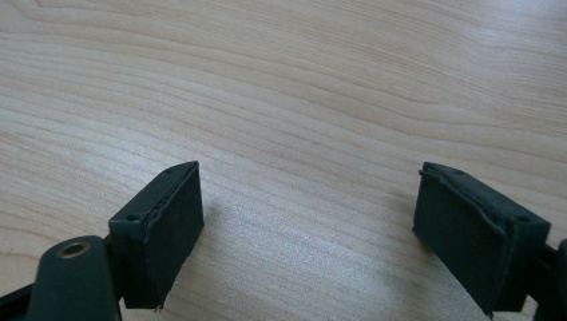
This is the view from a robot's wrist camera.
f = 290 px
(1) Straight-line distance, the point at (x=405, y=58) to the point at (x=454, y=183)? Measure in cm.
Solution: 9.2 centimeters.
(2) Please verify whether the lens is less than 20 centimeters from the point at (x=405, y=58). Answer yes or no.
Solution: Yes.
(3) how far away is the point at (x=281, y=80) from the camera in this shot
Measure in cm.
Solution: 13.5 centimeters.
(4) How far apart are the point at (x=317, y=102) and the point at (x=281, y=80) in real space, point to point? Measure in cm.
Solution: 2.1 centimeters.
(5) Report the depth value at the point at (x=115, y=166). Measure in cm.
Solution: 11.4 centimeters.
